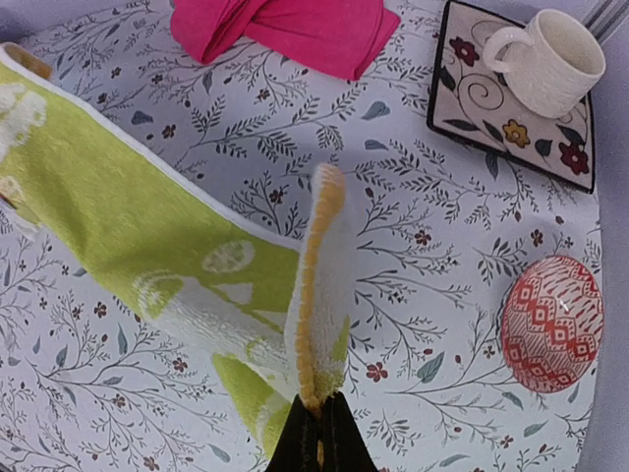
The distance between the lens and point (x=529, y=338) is 10.3 in.
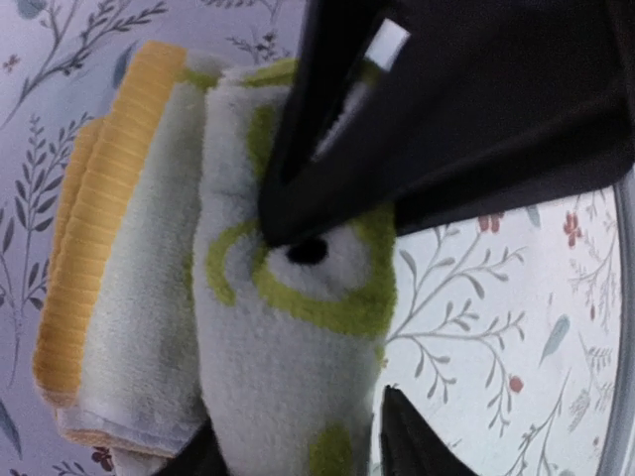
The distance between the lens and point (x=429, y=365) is 4.5 in.
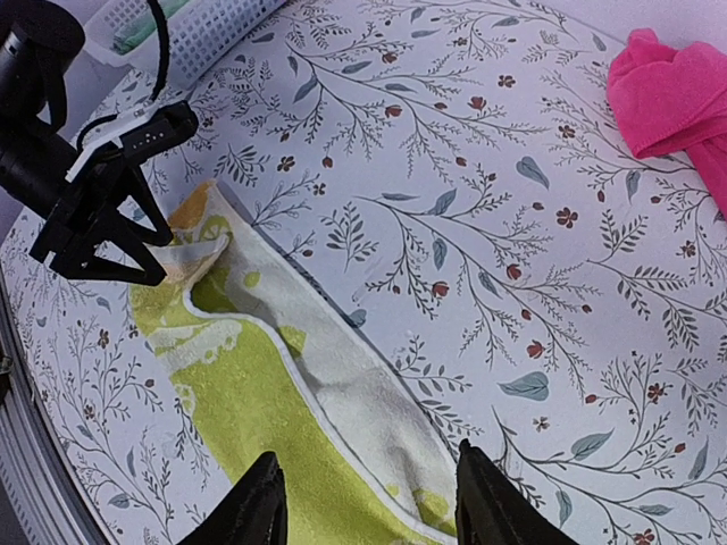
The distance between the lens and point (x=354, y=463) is 9.0 in.
